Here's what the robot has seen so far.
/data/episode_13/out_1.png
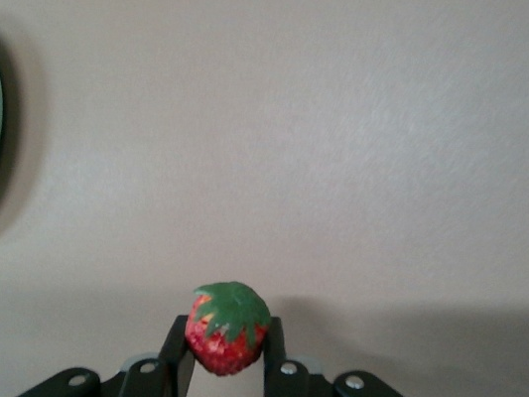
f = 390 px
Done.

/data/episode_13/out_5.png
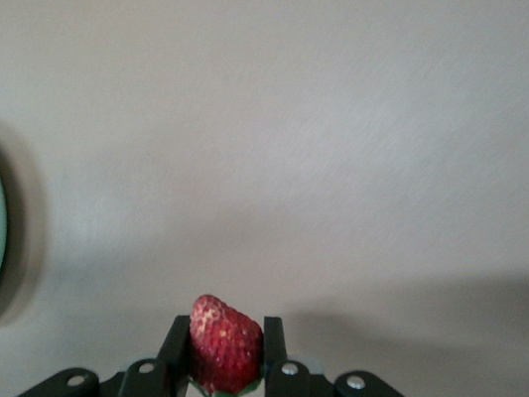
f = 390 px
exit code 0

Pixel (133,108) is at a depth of 272 mm.
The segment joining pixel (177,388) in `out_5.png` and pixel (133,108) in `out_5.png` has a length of 203 mm.
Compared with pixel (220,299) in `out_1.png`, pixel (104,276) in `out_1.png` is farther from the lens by 109 mm.
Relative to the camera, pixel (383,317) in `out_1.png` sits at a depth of 172 mm.
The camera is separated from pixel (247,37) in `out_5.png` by 232 mm.
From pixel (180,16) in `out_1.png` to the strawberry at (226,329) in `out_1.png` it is 189 mm.
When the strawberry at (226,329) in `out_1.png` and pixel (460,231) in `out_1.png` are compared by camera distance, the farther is pixel (460,231) in `out_1.png`.
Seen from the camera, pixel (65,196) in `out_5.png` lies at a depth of 304 mm.
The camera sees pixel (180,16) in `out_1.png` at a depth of 231 mm.
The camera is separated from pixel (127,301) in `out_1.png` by 236 mm.
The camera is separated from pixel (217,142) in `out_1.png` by 214 mm.
